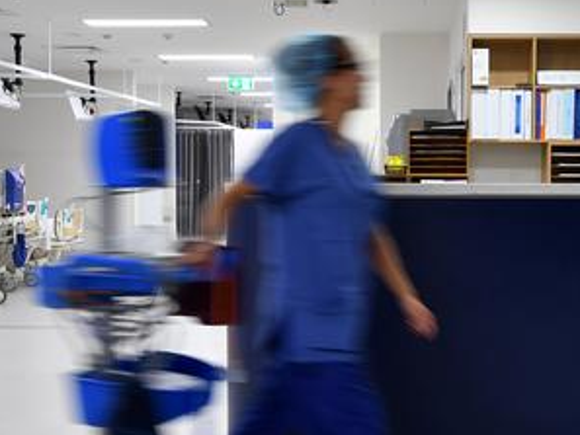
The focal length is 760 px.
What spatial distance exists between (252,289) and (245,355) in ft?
0.84

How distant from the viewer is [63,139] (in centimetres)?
1460

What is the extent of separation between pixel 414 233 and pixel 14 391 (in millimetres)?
2795

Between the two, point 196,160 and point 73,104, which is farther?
point 196,160

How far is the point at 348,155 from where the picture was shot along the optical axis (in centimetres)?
186

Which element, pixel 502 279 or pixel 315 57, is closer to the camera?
pixel 315 57

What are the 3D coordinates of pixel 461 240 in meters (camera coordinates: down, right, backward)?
(0.08, 0.59, -2.56)

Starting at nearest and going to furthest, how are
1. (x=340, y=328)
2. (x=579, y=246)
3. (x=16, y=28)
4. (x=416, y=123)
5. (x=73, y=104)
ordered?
(x=340, y=328) < (x=579, y=246) < (x=416, y=123) < (x=16, y=28) < (x=73, y=104)

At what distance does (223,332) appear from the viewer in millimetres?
5879

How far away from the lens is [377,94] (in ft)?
30.6

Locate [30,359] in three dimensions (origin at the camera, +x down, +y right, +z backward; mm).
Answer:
(891, -1609, -5203)

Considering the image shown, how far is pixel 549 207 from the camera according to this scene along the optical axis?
8.23 feet

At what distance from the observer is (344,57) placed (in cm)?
186

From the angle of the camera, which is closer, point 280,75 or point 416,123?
point 280,75

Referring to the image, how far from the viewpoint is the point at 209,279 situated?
209 cm

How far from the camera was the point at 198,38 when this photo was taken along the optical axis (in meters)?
10.3

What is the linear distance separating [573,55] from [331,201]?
486 centimetres

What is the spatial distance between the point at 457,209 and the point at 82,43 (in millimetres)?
9441

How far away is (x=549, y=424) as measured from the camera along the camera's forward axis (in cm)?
255

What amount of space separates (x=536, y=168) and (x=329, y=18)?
357cm

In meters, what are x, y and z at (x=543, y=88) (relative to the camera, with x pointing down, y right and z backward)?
(-1.02, 2.01, -5.81)

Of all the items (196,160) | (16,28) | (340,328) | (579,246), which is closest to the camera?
(340,328)

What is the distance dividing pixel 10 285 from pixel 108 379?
6627 mm
